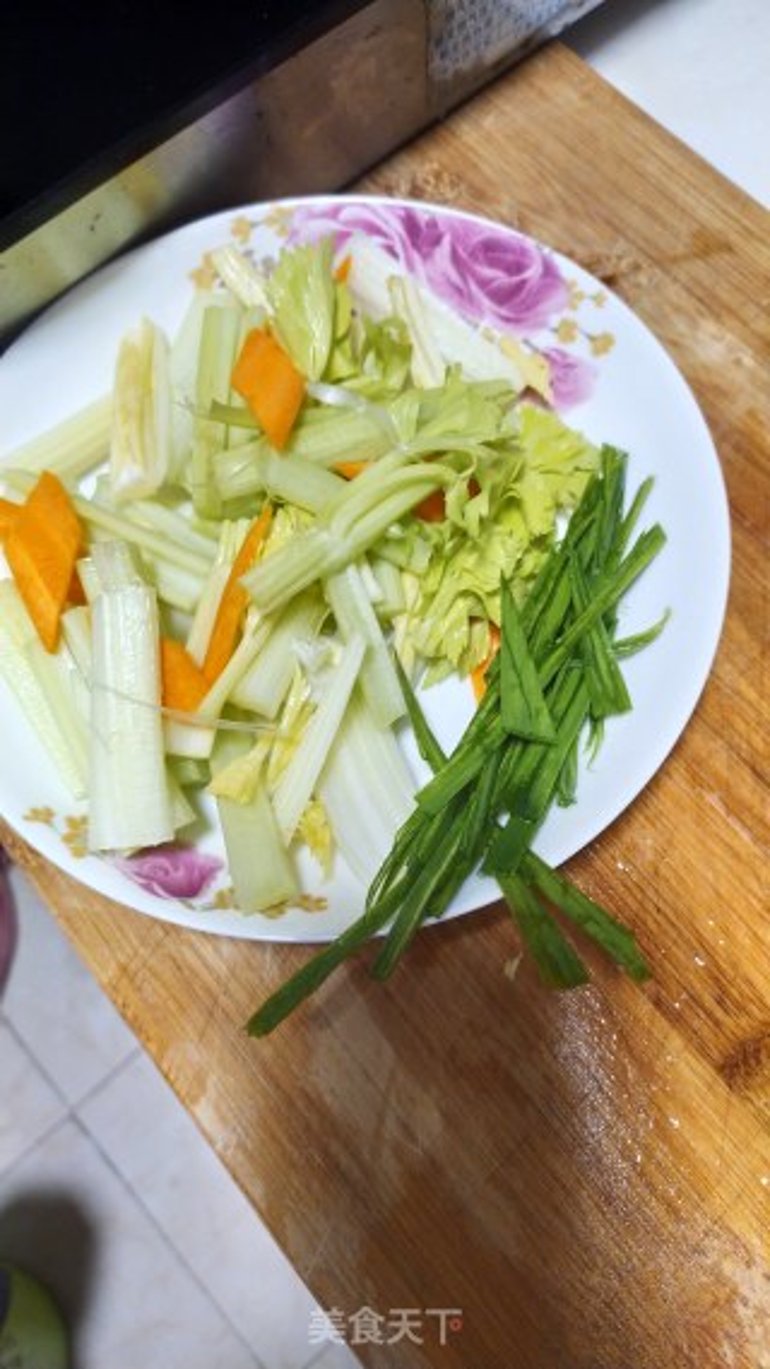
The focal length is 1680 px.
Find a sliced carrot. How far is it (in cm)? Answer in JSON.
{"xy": [234, 600], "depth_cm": 46.7}
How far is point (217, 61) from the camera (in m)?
0.484
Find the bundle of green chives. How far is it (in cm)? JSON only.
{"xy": [513, 761], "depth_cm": 45.2}
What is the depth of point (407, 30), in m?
0.504
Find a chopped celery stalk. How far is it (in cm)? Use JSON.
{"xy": [126, 715], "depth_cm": 45.0}
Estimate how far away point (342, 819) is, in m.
0.460
